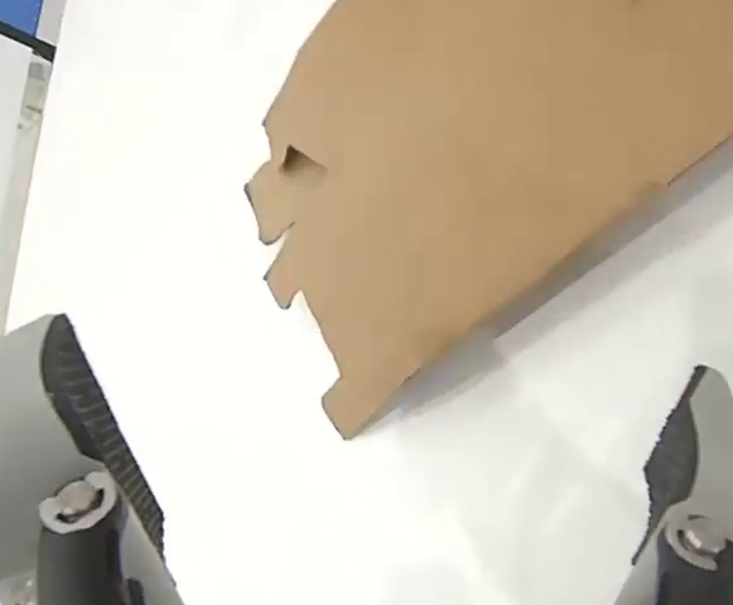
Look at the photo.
Which is farther away in this picture, the spot at (197,392) or the spot at (145,1)? The spot at (145,1)
Which is farther away in this picture, the spot at (631,129) or the spot at (168,92)? The spot at (168,92)
Which is farther away in this picture, the spot at (230,406) or the spot at (582,513)? The spot at (230,406)
Checking: how far is the spot at (146,422) from my camera right now, in inches? Roughly is fine. Say it as you would aloud. Thirteen inches
